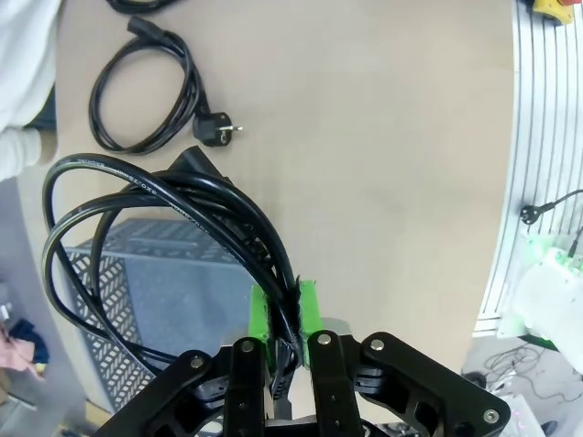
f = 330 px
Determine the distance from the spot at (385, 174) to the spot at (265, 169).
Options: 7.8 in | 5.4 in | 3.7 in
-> 5.4 in
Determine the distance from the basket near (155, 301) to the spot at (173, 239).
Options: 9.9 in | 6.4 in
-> 6.4 in
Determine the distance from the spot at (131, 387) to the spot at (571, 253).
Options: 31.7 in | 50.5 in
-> 31.7 in
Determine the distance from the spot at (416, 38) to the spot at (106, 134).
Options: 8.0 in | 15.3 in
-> 15.3 in
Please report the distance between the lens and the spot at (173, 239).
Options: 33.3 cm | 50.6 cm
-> 33.3 cm
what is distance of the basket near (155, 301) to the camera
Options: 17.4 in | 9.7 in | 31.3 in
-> 17.4 in
